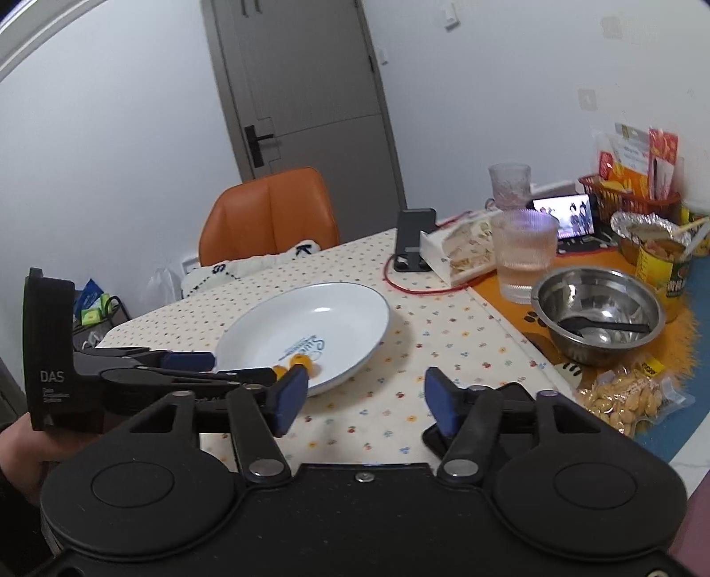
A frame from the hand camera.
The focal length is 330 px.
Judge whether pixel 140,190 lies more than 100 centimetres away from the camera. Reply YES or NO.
YES
